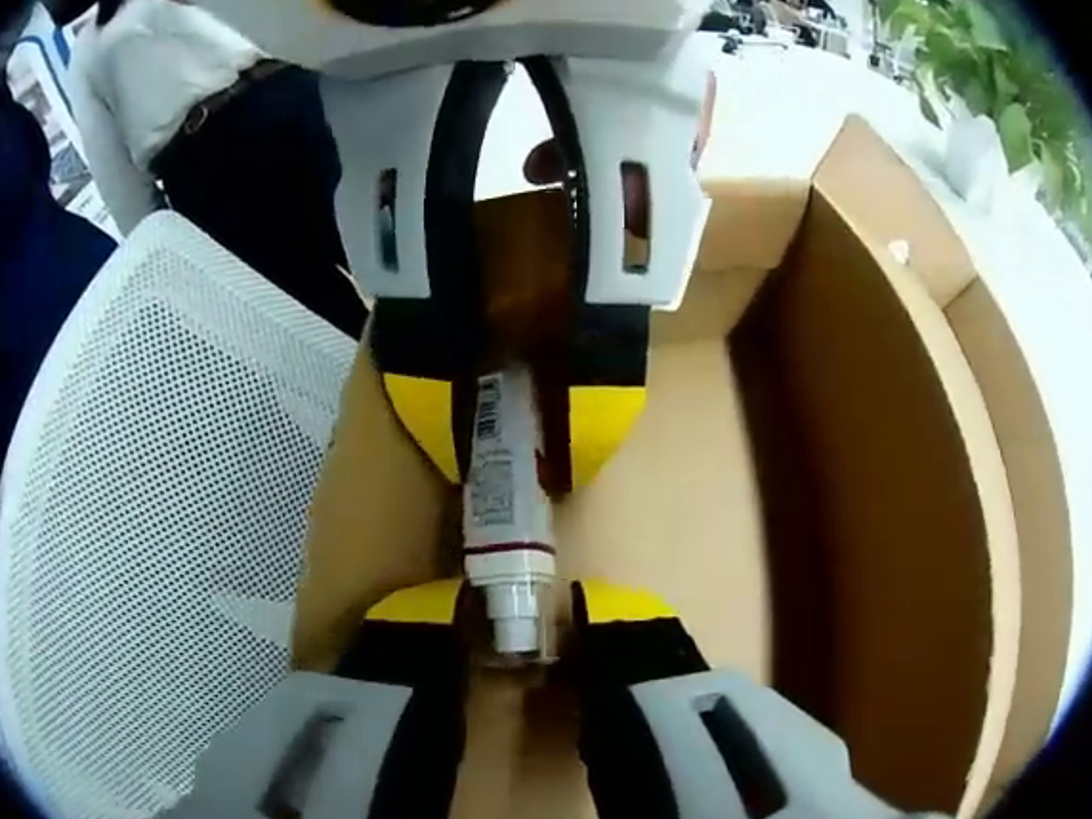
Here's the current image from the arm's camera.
Is the tube small enough across to fit a 1 cm opening? Return a boolean.
=> false
Guess how far the tube is from the lens. In cm, please.
=> about 13.0 cm
